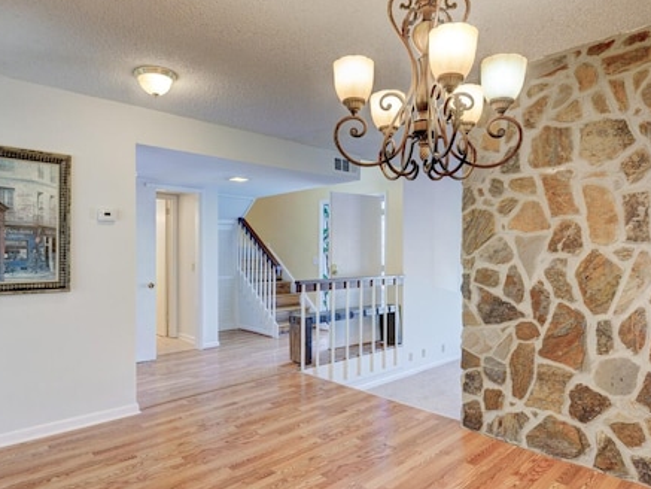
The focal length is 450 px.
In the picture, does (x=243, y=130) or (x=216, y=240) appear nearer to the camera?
(x=243, y=130)

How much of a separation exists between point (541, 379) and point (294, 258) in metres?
5.70

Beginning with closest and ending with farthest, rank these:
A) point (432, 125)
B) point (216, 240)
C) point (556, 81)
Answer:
1. point (432, 125)
2. point (556, 81)
3. point (216, 240)

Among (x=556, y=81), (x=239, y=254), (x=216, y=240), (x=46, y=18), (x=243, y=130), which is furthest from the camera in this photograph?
(x=239, y=254)

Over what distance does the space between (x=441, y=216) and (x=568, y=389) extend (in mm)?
3593

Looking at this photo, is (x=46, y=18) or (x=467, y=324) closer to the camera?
(x=46, y=18)

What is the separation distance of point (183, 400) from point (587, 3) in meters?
3.73

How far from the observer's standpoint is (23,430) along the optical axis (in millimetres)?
2930

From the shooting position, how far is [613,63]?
7.82 feet

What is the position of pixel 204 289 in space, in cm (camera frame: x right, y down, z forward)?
(-157, 60, 588)

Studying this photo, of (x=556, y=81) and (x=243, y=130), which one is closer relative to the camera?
(x=556, y=81)

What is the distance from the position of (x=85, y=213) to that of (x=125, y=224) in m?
0.28

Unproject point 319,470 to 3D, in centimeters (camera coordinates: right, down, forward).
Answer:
(-3, 127, 246)

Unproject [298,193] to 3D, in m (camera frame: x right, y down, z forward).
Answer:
(-0.46, -0.90, 7.95)

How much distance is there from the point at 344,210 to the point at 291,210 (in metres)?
2.27

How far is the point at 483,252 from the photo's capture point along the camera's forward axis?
2.93m

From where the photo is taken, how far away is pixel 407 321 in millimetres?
5418

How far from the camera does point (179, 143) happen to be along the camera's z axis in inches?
145

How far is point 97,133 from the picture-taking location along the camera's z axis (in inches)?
130

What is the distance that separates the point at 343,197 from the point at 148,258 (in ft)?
8.35

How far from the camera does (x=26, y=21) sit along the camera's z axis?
88.4 inches

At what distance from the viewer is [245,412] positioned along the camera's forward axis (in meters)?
3.39

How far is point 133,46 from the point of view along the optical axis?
2498 millimetres
